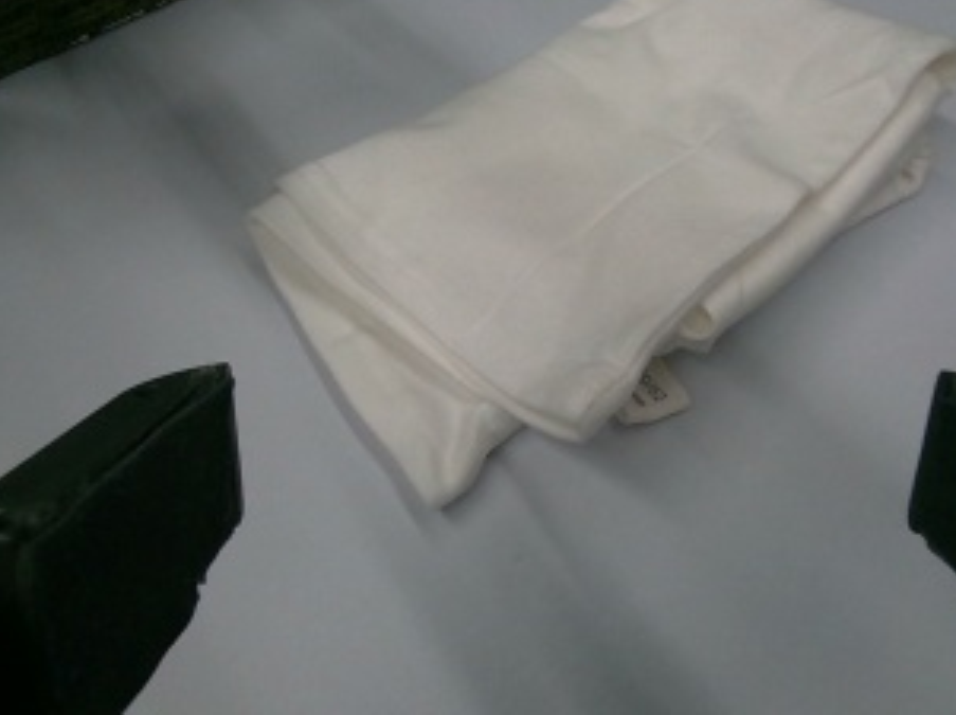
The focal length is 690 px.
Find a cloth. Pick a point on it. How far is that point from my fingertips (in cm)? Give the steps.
Where the fingertips would meet: pixel (558, 373), depth ≈ 11.2 cm
Cloth: pixel (611, 217), depth ≈ 20.8 cm
Forward = object depth − fingertip depth = 20.8 − 11.2 = 9.6 cm
Right of the fingertips ≈ 2.3 cm
Down from the fingertips ≈ -4.1 cm
Total distance = √(forward² + right² + down²) = √(9.6² + 2.3² + (-4.1)²) = 10.7 cm
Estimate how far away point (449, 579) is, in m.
0.180
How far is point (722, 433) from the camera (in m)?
0.196
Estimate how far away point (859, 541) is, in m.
0.176
